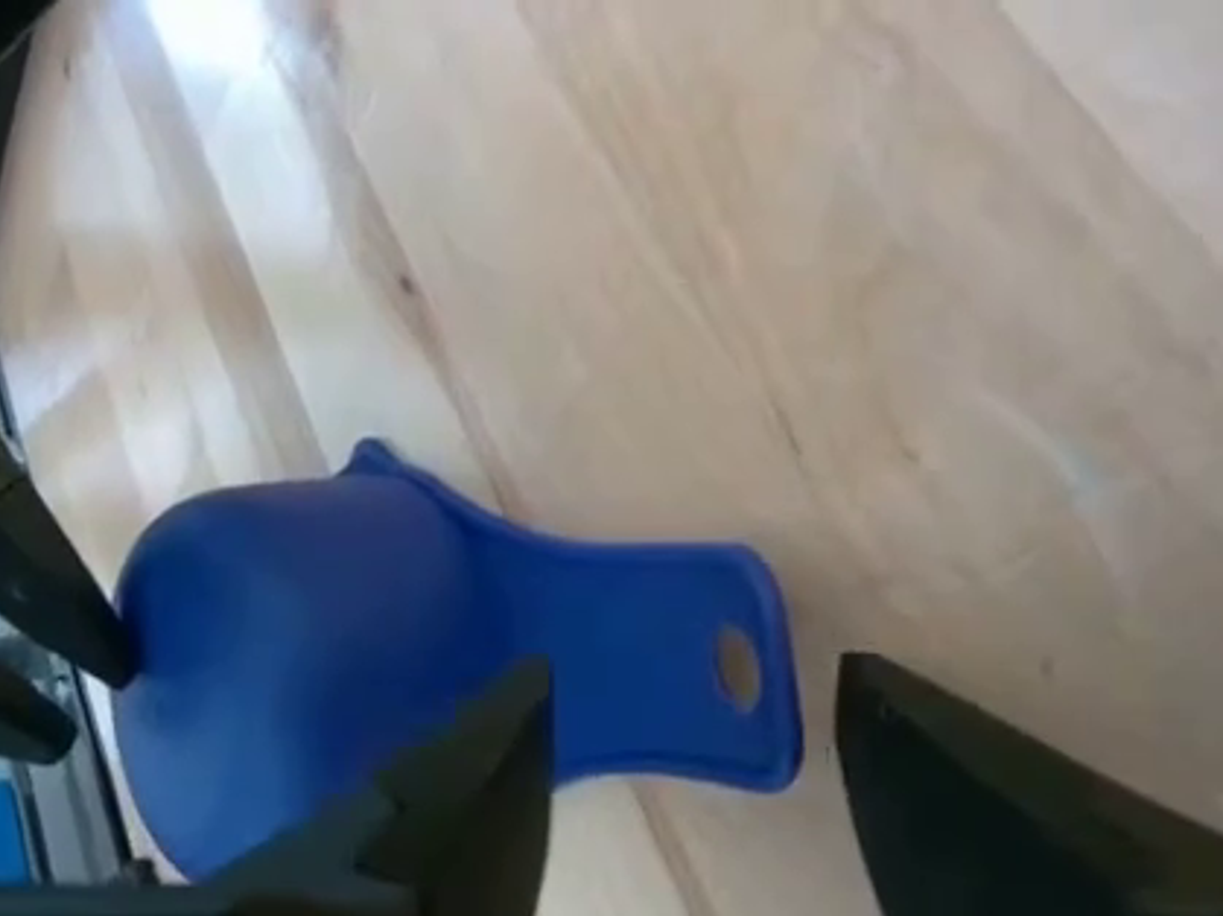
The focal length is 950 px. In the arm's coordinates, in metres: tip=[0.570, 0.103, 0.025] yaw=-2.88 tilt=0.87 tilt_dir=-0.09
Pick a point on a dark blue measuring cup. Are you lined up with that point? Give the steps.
Dark blue measuring cup: at (334, 599)
Spot straight below the gripper: (762, 673)
Offset right in the picture ≈ -0.062 m
Offset up in the picture ≈ 0.004 m
Picture right, in the arm's axes = (cos(yaw), sin(yaw)) = (cos(-2.88), sin(-2.88)) = (-0.966, -0.259)
Picture up, in the arm's axes = (-sin(yaw), cos(yaw)) = (0.259, -0.966)
Move = offset right * picture right + offset up * picture up = -0.062 * (-0.966, -0.259) + 0.004 * (0.259, -0.966) = (0.061, 0.012) m
New position = tip + move = (0.570, 0.103) + (0.061, 0.012) = (0.631, 0.115) m
Distance to move = sqrt(0.061^2 + 0.012^2) = 0.062 m
Lined up (within 0.02 m)? 0.062 >= 0.02, so no
